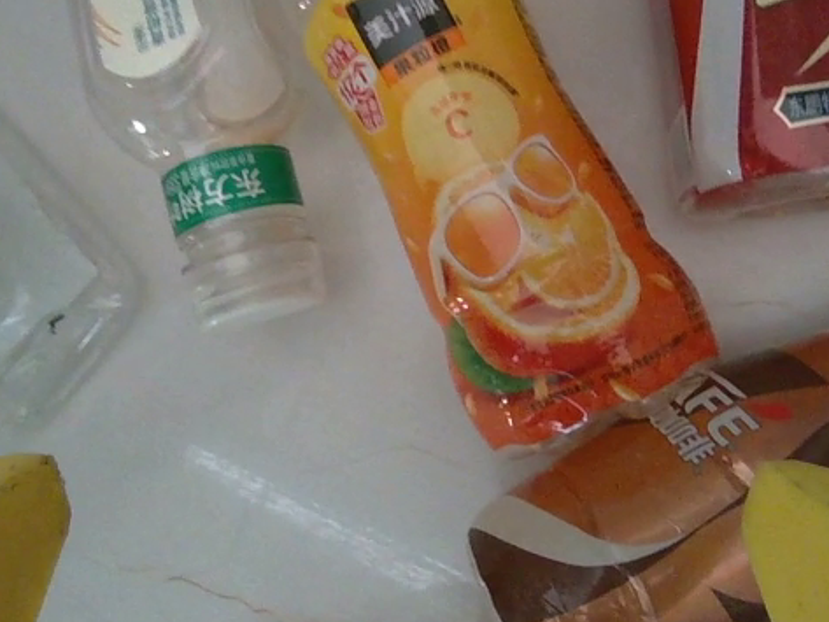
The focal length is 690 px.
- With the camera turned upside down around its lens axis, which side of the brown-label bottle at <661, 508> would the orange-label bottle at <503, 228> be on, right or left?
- right
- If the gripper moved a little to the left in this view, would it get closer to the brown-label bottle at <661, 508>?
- no
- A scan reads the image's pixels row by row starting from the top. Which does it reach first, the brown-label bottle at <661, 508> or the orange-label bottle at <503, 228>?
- the orange-label bottle
